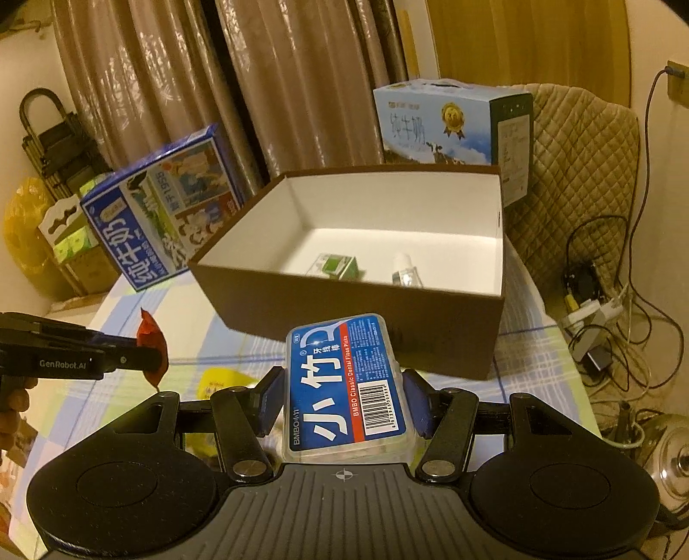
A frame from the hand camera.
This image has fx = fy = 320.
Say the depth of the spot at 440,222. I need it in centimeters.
46.2cm
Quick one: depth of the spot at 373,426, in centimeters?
11.0cm
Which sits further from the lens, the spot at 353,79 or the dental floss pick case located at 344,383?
The spot at 353,79
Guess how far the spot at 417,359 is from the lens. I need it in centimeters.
30.9cm
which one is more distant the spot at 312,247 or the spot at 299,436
The spot at 312,247
